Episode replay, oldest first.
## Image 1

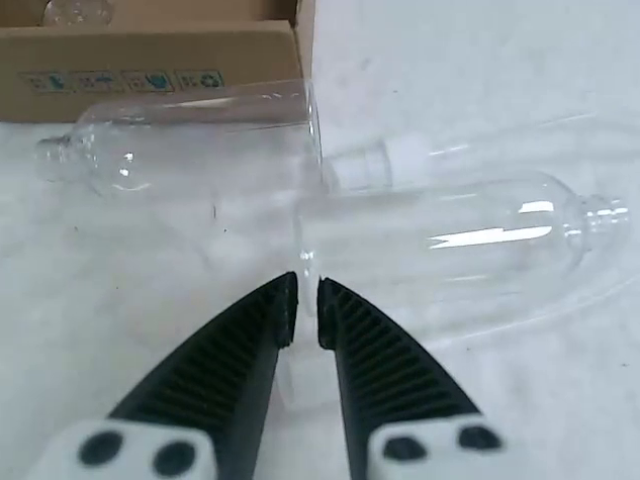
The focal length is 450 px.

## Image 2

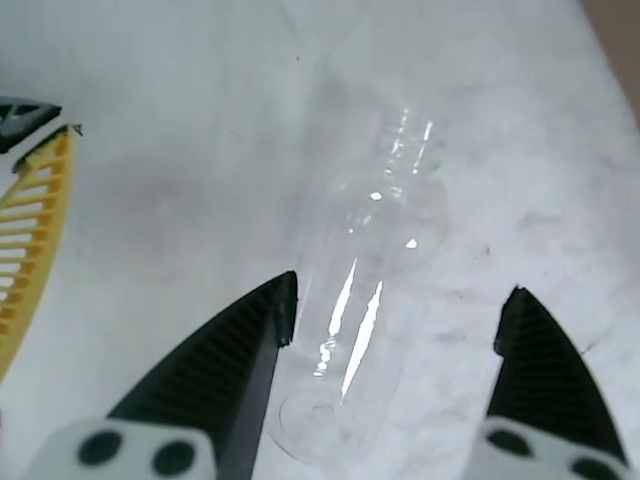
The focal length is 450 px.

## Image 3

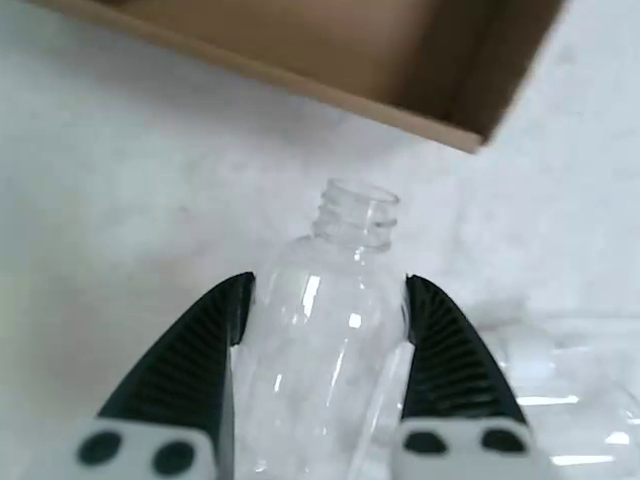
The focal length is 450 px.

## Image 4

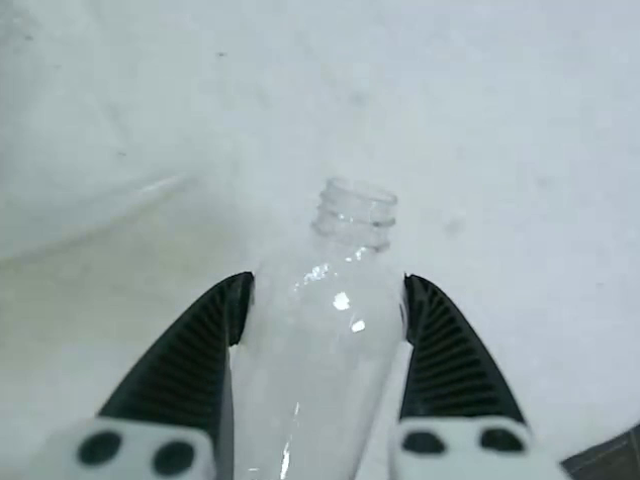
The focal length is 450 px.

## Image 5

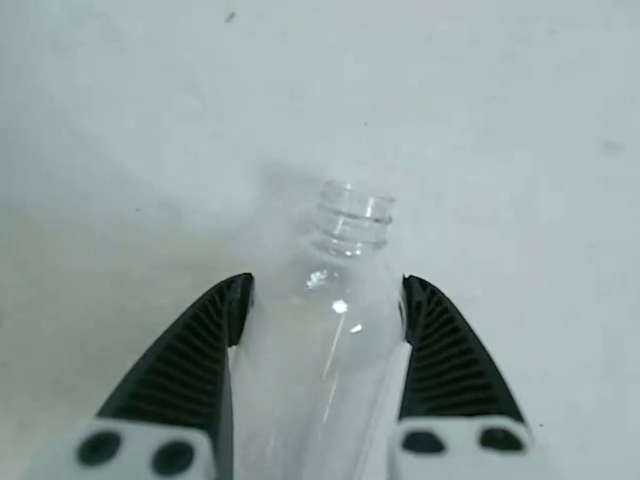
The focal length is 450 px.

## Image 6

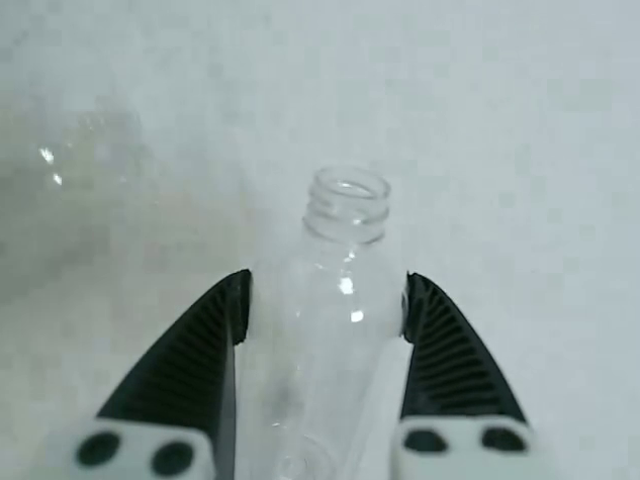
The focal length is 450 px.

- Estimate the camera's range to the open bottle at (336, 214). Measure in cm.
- Roughly 17.9 centimetres.
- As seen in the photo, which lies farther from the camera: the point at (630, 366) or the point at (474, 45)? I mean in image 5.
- The point at (630, 366) is farther.
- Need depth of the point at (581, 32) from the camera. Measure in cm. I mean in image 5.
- About 13.8 centimetres.
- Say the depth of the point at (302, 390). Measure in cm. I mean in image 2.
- That's 18.3 centimetres.
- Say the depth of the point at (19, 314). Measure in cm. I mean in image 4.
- Somewhere near 18.6 centimetres.
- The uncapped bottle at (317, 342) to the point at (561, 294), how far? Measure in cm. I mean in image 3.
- About 10.9 centimetres apart.
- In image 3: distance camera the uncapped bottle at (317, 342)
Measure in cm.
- 14.6 centimetres or so.
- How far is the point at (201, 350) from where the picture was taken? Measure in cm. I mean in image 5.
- The depth is 10.0 centimetres.
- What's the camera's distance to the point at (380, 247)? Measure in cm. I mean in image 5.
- That's 14.0 centimetres.
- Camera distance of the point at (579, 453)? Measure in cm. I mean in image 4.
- 22.2 centimetres from the camera.
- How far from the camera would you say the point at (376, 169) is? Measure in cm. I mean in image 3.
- It's roughly 17.8 centimetres from the lens.
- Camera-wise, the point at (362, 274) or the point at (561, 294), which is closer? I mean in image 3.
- The closer one is the point at (362, 274).
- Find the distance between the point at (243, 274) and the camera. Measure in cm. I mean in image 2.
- Roughly 16.5 centimetres from the viewpoint.
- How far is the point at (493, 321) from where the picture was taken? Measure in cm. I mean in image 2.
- 17.0 centimetres from the camera.
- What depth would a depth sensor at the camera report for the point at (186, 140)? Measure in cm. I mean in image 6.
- Approximately 17.5 centimetres.
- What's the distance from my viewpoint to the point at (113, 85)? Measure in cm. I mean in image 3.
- About 17.4 centimetres from the camera.
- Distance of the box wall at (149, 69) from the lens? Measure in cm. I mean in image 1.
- The camera is 18.2 centimetres from the box wall at (149, 69).
